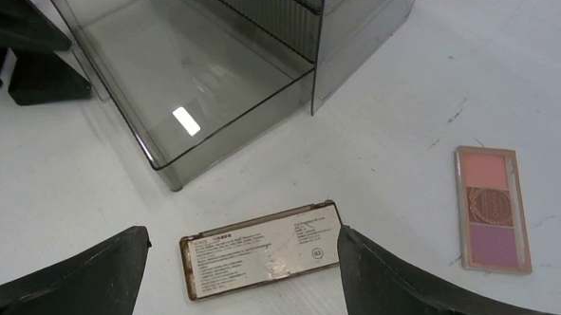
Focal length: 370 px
Left or right: which way must the jaws travel to line up with the palette at <492, 218>? Tell me briefly. Confirmed: right.
How far to go forward till I'm level with the palette at <492, 218>? Tell me briefly. Around 0.089 metres to go.
